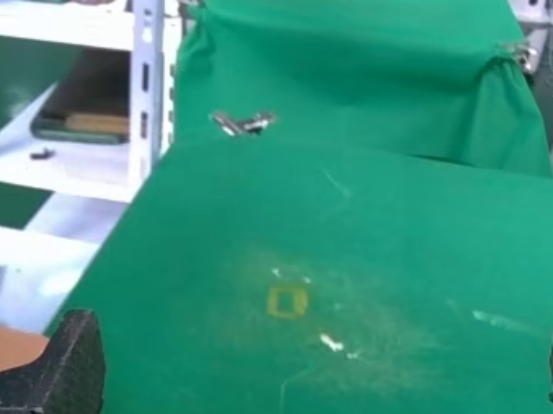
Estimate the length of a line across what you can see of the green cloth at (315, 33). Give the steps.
True size ≈ 60.1 cm
Edges: (196, 23), (511, 50)
Size in pixels = √((511 - 196)² + (50 - 23)²) = 316 px
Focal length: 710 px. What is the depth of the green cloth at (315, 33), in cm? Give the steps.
Distance = focal length · true size / size in pixels = 710 · 60.1 / 316 = 135.0 cm
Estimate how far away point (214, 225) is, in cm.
66.8
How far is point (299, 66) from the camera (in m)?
1.37
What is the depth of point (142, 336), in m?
0.54
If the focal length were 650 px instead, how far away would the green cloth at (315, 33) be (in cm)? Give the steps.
Distance = focal length · true size / size in pixels = 650 · 60.1 / 316 = 123.6 cm
